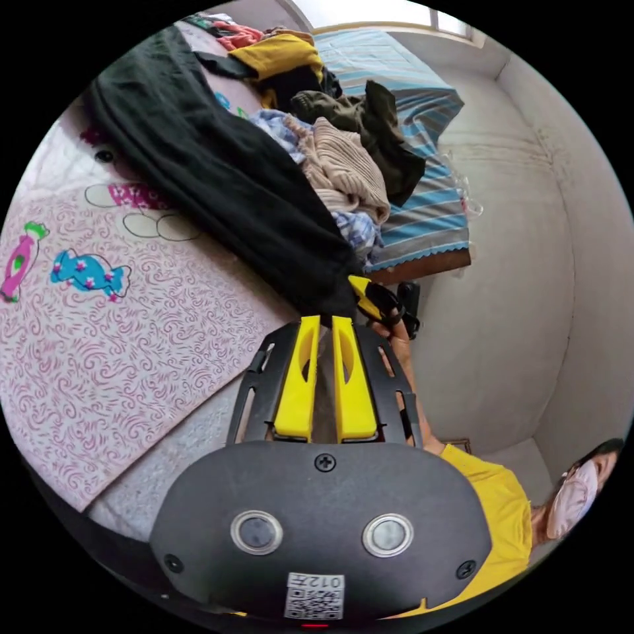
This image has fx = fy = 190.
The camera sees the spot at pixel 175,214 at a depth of 89 mm.
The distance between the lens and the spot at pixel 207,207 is 100 mm.
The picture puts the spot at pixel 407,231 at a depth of 710 mm.
